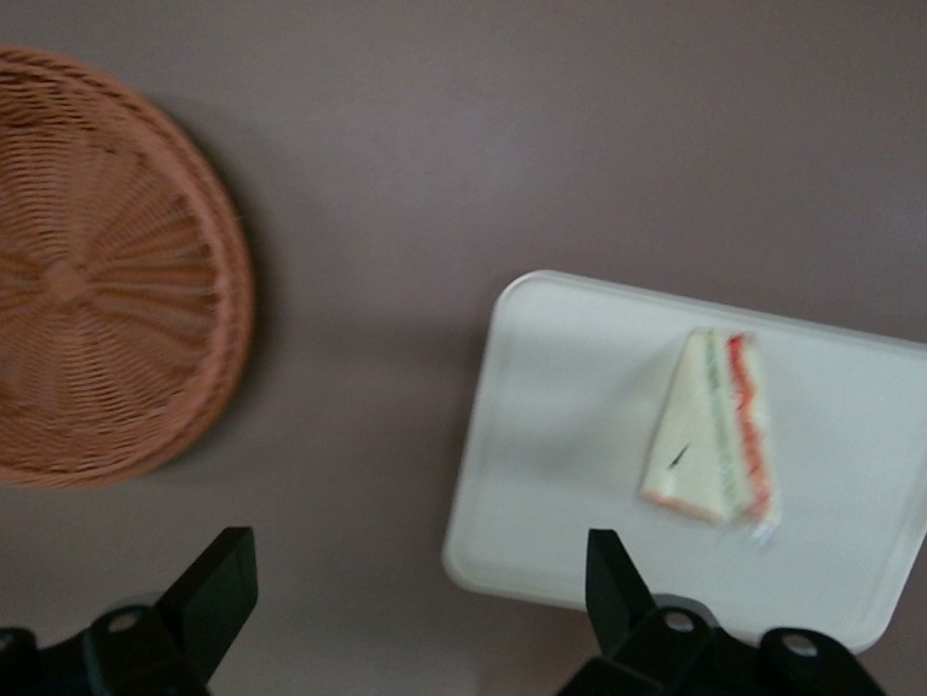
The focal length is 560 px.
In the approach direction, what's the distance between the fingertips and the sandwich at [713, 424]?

Roughly 25.6 centimeters.

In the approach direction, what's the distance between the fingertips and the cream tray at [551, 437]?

Roughly 27.5 centimeters.

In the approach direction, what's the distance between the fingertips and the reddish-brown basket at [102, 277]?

Roughly 26.2 centimeters.

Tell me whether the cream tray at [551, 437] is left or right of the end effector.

That's right.

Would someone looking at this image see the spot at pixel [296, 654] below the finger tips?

Yes.

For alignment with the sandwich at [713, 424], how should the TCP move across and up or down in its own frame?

To line the gripper up with the sandwich at [713, 424] in its own frame, it should move 20.0 centimeters right and 4.2 centimeters down.

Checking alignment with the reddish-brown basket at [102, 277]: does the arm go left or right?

It's left for the reddish-brown basket at [102, 277].

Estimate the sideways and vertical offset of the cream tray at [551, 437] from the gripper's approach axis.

The gripper should go 8.0 centimeters right and 5.8 centimeters down.

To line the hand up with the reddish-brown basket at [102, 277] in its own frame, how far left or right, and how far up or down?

Go 25.4 centimeters left and 6.7 centimeters up.

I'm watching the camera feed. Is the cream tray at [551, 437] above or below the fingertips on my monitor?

The cream tray at [551, 437] appears above the fingertips in the shot.

